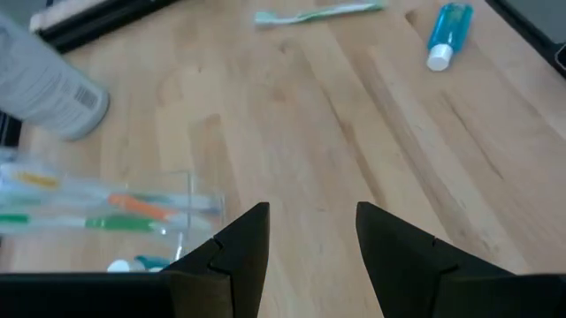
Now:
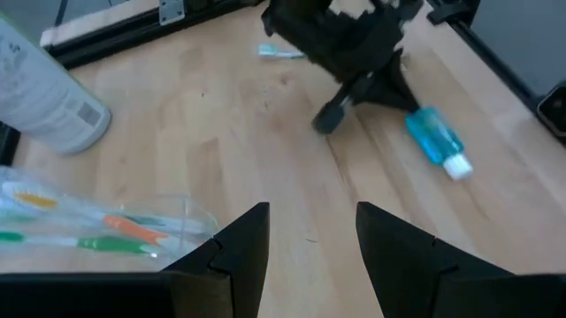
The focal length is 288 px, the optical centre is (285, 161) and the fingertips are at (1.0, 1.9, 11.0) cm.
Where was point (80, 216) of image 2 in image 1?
[85, 197]
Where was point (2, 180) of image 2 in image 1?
[1, 162]
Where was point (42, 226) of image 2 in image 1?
[48, 208]
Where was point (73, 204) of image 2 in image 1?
[76, 184]
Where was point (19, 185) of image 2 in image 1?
[18, 167]
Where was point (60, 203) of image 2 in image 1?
[61, 183]
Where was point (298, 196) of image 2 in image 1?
[304, 165]
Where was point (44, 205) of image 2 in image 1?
[45, 185]
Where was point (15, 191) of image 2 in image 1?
[14, 172]
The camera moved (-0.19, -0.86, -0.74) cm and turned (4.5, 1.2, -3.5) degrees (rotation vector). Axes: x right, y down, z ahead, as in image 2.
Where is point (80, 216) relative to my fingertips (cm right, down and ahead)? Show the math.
Same point in image 1: (85, 197)
Lens distortion: small
Without the rotation = (85, 197) rotated by (-4.5, -1.2, 3.5) degrees = (71, 208)
Parallax in x = 71 - 80 = -9 px, too small to triangulate
Estimated depth ≈ 22.2 cm
Right of the camera ≈ -16.0 cm
Down from the camera ≈ 4.3 cm
Offset = (right, down, depth) - fingertips = (-16.0, 4.3, 22.2) - (1.0, 1.9, 11.0) = (-17.0, 2.4, 11.2) cm
Between the fingers? no
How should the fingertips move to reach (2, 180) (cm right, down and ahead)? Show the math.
Same point in image 1: (1, 162)
Lens distortion: small
Without the rotation = (1, 162) rotated by (-4.5, -1.2, 3.5) degrees = (-12, 167)
Parallax in x = -12 - 2 = -14 px
Pixels from centre = -12 - 285 = -297 px
Depth = (focal length * move right - pixels from centre * move ahead) / parallax = (288 * (-0.19) - (-297) * (-0.74)) / (-14) = (-54.72 - 219.78) / (-14) = -274.5 / (-14) = 19.6 cm
Right of the camera ≈ -19.5 cm
Down from the camera ≈ 1.3 cm
Offset = (right, down, depth) - fingertips = (-19.5, 1.3, 19.6) - (1.0, 1.9, 11.0) = (-20.5, -0.6, 8.6) cm
Between the fingers? no
